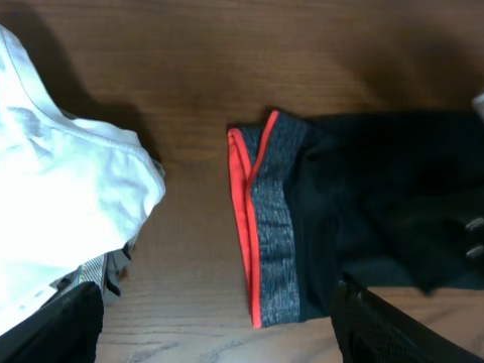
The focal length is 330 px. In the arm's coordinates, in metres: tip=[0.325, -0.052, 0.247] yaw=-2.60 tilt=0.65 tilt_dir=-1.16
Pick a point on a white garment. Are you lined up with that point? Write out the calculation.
White garment: pixel (24, 180)
Going straight down, the gripper lands at: (192, 258)
Offset right in the picture ≈ -0.126 m
Offset up in the picture ≈ 0.058 m
Picture right, in the arm's axes = (cos(yaw), sin(yaw)) = (cos(-2.60), sin(-2.60)) = (-0.857, -0.516)
Picture up, in the arm's axes = (-sin(yaw), cos(yaw)) = (0.516, -0.857)
Move = offset right × picture right + offset up × picture up = -0.126 × (-0.857, -0.516) + 0.058 × (0.516, -0.857) = (0.138, 0.015) m
New position = tip + move = (0.325, -0.052) + (0.138, 0.015) = (0.463, -0.037) m
Distance to move = √(0.138² + 0.015²) = 0.139 m
Lined up (within 0.02 m)? 0.139 ≥ 0.02, so no
